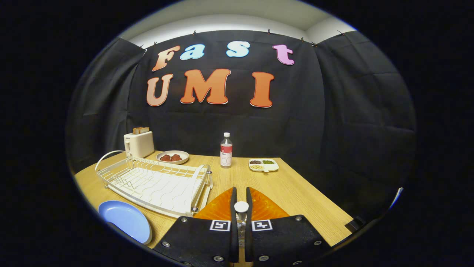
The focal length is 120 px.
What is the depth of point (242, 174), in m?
0.51
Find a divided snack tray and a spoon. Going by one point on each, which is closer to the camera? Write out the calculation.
Divided snack tray: pixel (263, 164), depth: about 58.7 cm
Spoon: pixel (241, 207), depth: about 9.6 cm
Depths: 9.6 < 58.7
Closer to the camera: spoon
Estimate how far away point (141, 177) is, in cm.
33.0
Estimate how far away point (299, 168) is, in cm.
82.3
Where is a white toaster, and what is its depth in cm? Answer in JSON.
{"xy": [139, 144], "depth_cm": 49.2}
